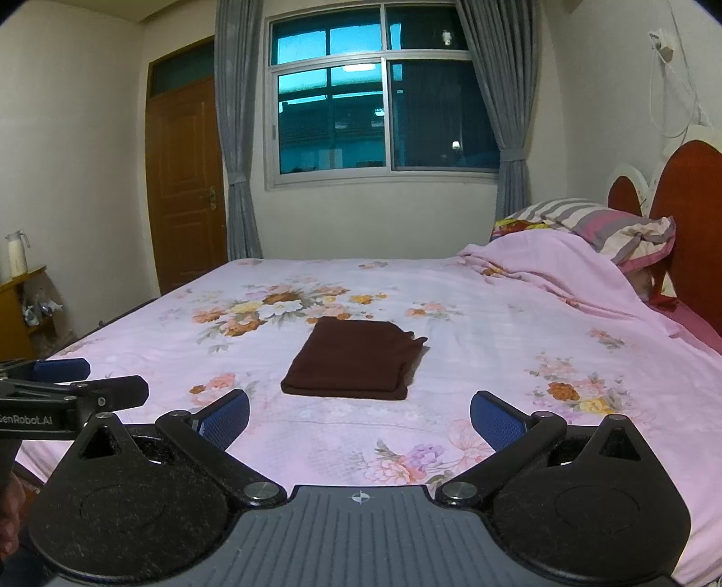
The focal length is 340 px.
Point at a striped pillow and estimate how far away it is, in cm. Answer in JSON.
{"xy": [635, 241], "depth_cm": 78.9}
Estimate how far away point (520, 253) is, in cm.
102.3
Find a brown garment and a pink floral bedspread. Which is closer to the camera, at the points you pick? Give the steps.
Brown garment: pixel (364, 359), depth ≈ 62.8 cm
Pink floral bedspread: pixel (550, 328), depth ≈ 73.1 cm
Compare the depths: 62.8 < 73.1
Closer to the camera: brown garment
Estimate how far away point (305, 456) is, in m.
0.406
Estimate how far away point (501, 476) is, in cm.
6.0
